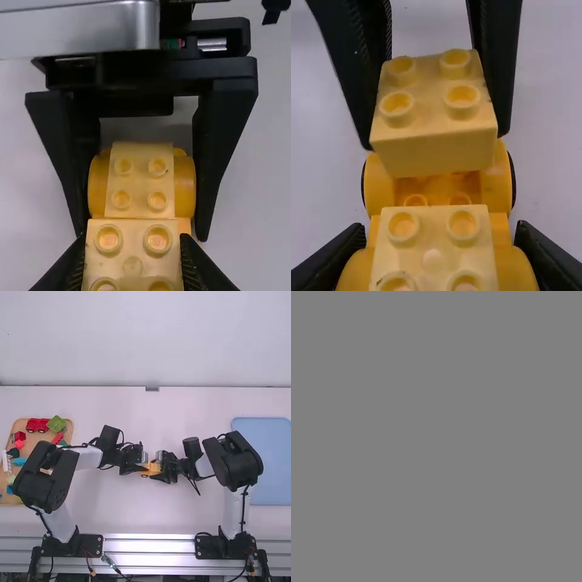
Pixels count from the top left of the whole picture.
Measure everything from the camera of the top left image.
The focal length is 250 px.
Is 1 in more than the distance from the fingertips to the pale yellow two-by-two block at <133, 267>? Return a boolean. True
